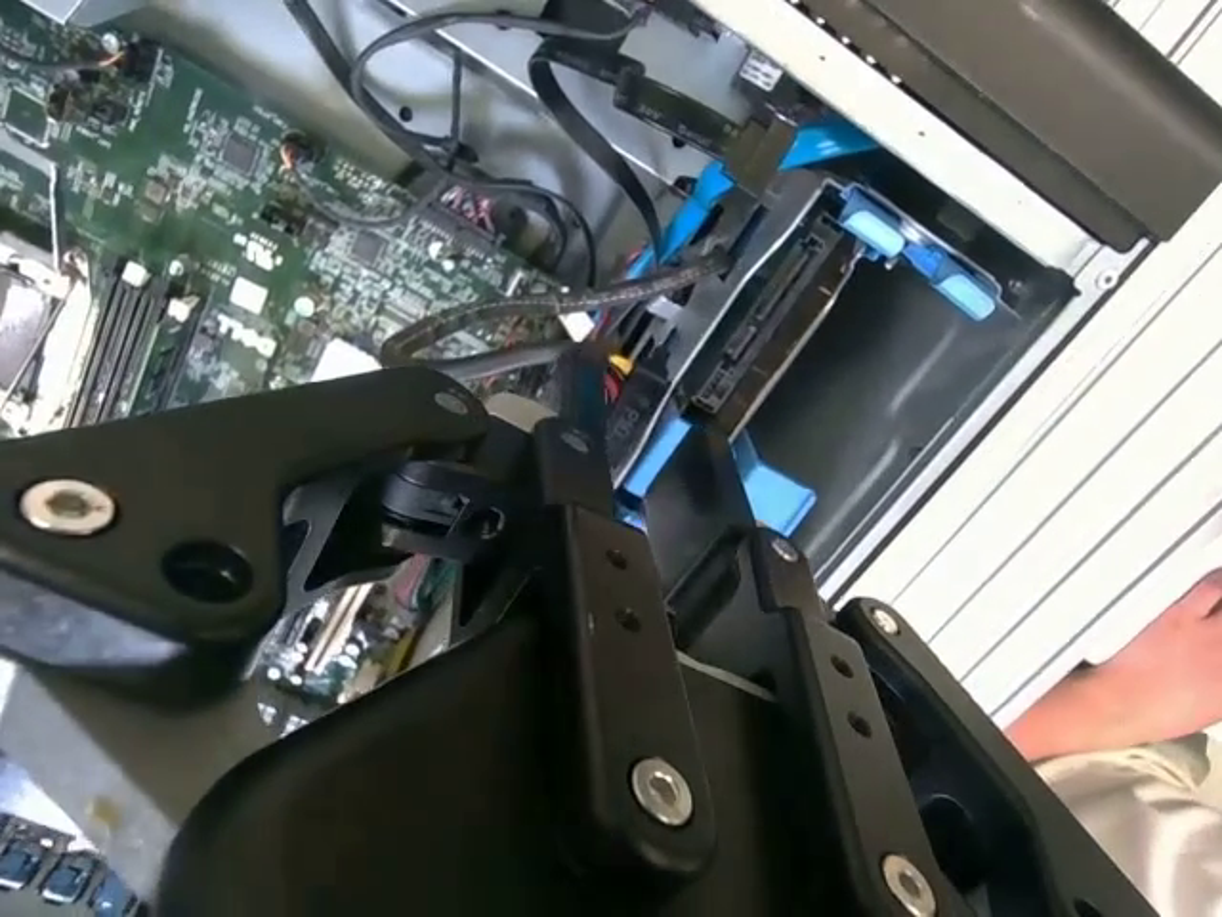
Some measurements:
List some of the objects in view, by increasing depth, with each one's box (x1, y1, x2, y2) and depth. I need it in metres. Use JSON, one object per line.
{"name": "black cable", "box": [529, 40, 663, 252], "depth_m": 0.211}
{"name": "black cable", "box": [348, 11, 642, 285], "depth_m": 0.217}
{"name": "green circuit board", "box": [0, 0, 546, 405], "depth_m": 0.307}
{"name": "black cable", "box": [281, 147, 435, 229], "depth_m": 0.313}
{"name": "black cable", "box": [533, 199, 571, 275], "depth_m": 0.322}

